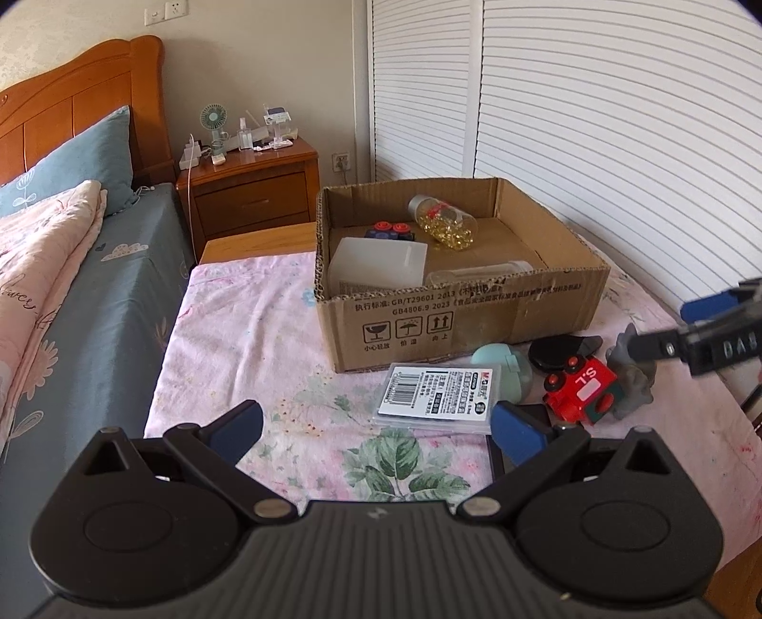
What's the span of the white barcode label at (x=416, y=392) along its longest direction? Reply in plain English. At full length, the white barcode label at (x=416, y=392) measures close to 3.0 inches.
How far is the white barcode label at (x=416, y=392) away from the white container at (x=363, y=265)? Reply in plain English. The straight-line distance between the white barcode label at (x=416, y=392) and the white container at (x=363, y=265) is 4.7 inches.
Out of the white container at (x=363, y=265) and the cardboard box, which one is the farther away? Reply in plain English. Ranking the white container at (x=363, y=265) and the cardboard box by depth, the farther comes out as the white container.
